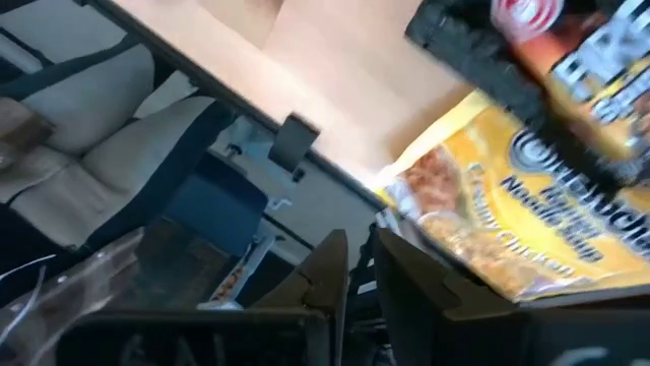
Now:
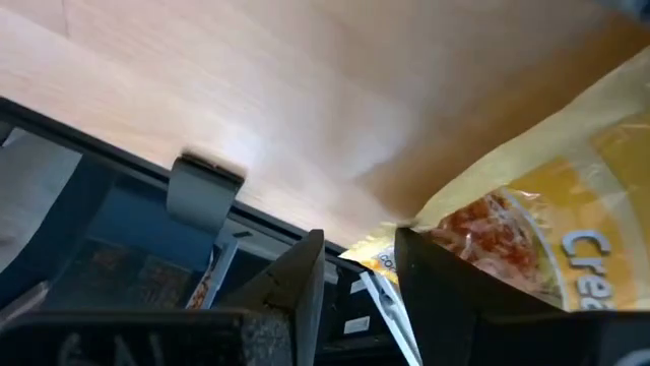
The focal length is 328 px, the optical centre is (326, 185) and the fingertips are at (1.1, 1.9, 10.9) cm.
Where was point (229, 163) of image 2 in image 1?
[314, 122]
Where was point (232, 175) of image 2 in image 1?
[314, 129]
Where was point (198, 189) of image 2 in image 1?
[294, 137]
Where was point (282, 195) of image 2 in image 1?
[337, 146]
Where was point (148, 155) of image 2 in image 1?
[270, 115]
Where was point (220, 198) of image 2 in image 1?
[304, 143]
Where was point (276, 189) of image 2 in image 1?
[335, 142]
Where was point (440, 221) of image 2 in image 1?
[414, 163]
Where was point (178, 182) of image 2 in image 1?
[284, 132]
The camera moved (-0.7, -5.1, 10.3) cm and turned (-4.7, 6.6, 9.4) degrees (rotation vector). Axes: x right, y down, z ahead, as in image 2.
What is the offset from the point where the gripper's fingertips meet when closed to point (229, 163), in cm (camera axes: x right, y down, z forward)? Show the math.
In image 1: (314, 122)
Lens distortion: small
Without the rotation = (314, 122) rotated by (4.7, -6.6, -9.4) degrees = (263, 99)
Disparity in y = 99 − 163 = -64 px
Pixels from centre = 99 − 185 = -86 px
Depth = (focal length × move down − pixels from centre × move ahead) / disparity = (328 × (-5.1) − (-86) × 10.3) / (-64) = (-1672.8 − (-885.8)) / (-64) = -787 / (-64) = 12.3 cm
Right of the camera = (x − centre x) × depth / focal length = (229 − 326) × 12.3 / 328 = -3.6 cm
Down from the camera = (y − centre y) × depth / focal length = (163 − 185) × 12.3 / 328 = -0.8 cm
From the fingertips = (right, down, depth) − fingertips = (-3.6, -0.8, 12.3) − (1.1, 1.9, 10.9) = (-4.7, -2.7, 1.4) cm
Between the fingers? no
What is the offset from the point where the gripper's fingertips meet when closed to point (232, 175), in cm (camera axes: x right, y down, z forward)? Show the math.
In image 1: (314, 129)
Lens distortion: small
Without the rotation = (314, 129) rotated by (4.7, -6.6, -9.4) degrees = (264, 106)
Disparity in y = 106 − 175 = -69 px
Pixels from centre = 106 − 185 = -79 px
Depth = (focal length × move down − pixels from centre × move ahead) / disparity = (328 × (-5.1) − (-79) × 10.3) / (-69) = (-1672.8 − (-813.7)) / (-69) = -859.1 / (-69) = 12.5 cm
Right of the camera = (x − centre x) × depth / focal length = (232 − 326) × 12.5 / 328 = -3.6 cm
Down from the camera = (y − centre y) × depth / focal length = (175 − 185) × 12.5 / 328 = -0.4 cm
From the fingertips = (right, down, depth) − fingertips = (-3.6, -0.4, 12.5) − (1.1, 1.9, 10.9) = (-4.7, -2.3, 1.6) cm
Between the fingers? no
